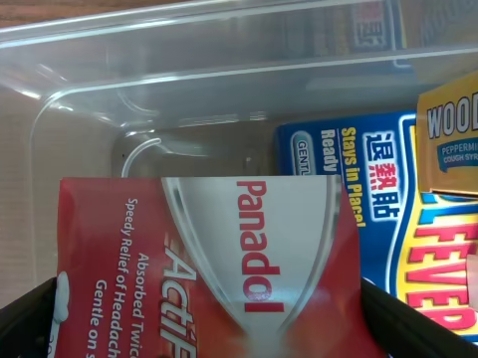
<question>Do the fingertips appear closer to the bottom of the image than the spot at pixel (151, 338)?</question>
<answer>No.</answer>
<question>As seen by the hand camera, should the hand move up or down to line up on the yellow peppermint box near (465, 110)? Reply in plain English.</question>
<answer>In image space, the end effector points at the yellow peppermint box near (465, 110) after moving up.</answer>
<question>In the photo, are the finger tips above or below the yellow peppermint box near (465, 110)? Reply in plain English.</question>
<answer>In the photo, the finger tips are below the yellow peppermint box near (465, 110).</answer>
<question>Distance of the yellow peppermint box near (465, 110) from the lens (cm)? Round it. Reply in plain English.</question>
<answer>Relative to the camera, the yellow peppermint box near (465, 110) sits at a depth of 10 cm.</answer>
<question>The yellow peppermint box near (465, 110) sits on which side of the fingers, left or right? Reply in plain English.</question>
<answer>From the hand's current position, the yellow peppermint box near (465, 110) is to the right.</answer>
